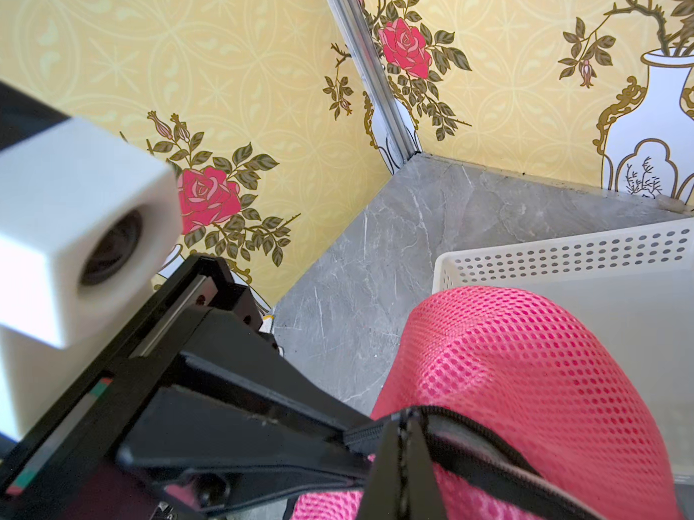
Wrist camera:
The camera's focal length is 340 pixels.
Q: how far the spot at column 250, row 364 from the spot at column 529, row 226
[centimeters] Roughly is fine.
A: I get 55 cm.
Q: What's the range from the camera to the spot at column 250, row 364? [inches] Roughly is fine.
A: Its depth is about 5 in.
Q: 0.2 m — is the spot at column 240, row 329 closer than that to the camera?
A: Yes.
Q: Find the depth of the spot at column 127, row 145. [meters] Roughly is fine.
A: It's about 0.09 m away.
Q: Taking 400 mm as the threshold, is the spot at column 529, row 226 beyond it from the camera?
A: Yes.
